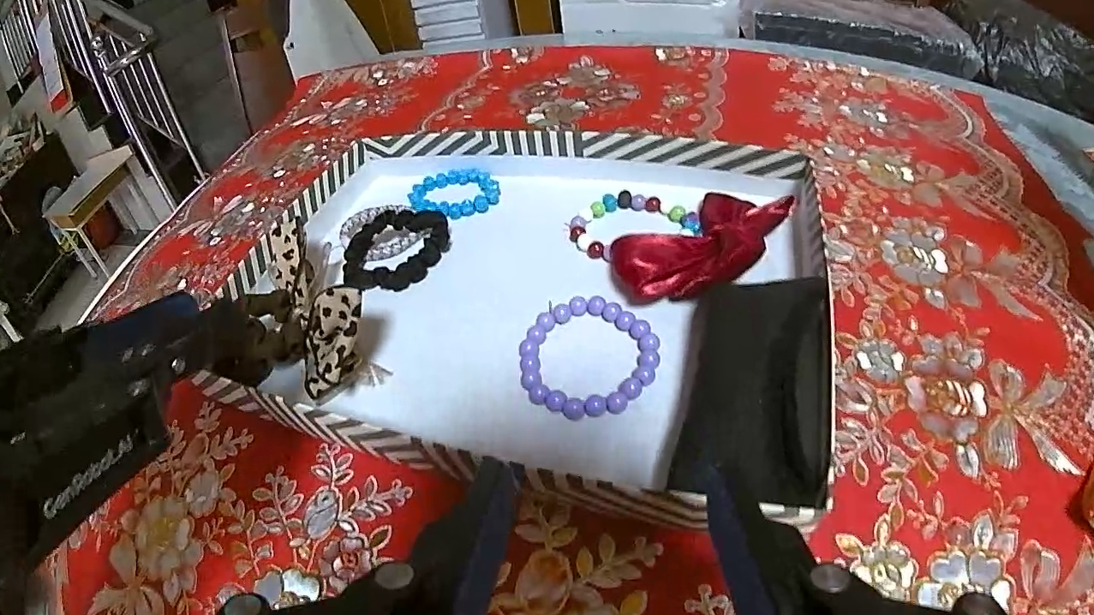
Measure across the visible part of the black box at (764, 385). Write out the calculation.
True size ≈ 5.5 cm
Opposite edges: (691, 374), (832, 396)
Size in pixels = √((832 − 691)² + (396 − 374)²) = 143 px
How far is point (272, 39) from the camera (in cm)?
96.8
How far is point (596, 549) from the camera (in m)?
0.190
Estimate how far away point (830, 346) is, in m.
0.196
